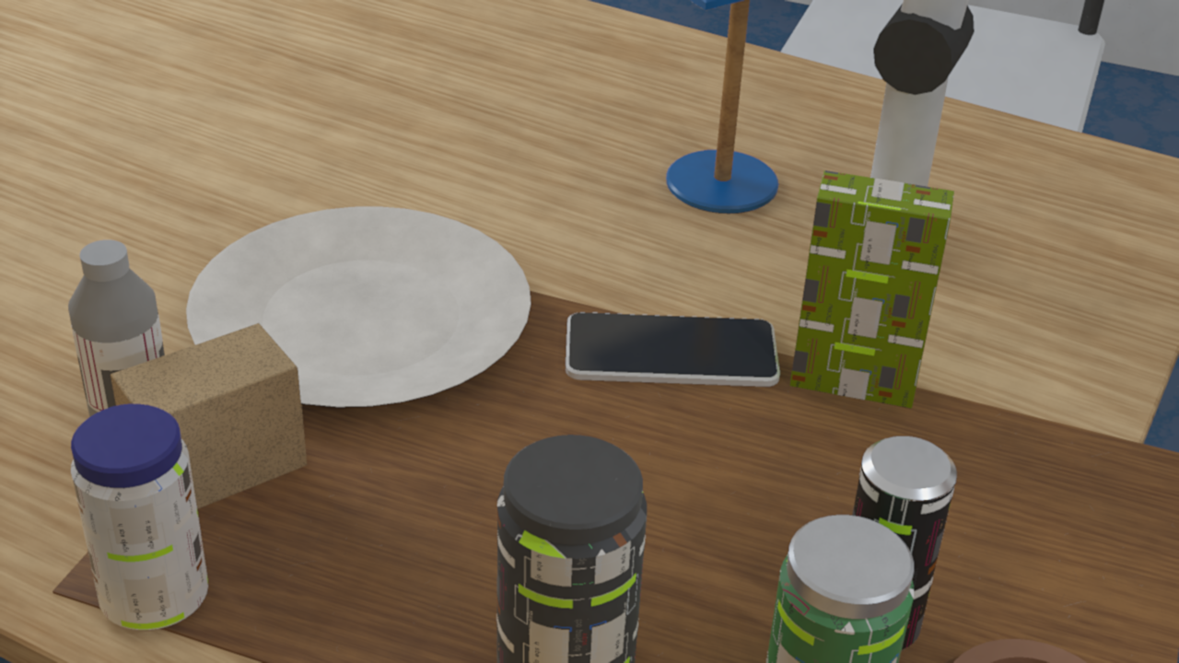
1. Where along the depth axis is the bottle at <111, 320>, counting from the camera? No need to be exact.
around 105 centimeters
2. How long would a straight line from the bottle at <111, 320> to the box at <227, 409> be? No need to be exact.
around 11 centimeters
3. Camera-to-phone at <671, 349> range? No need to be exact.
around 118 centimeters
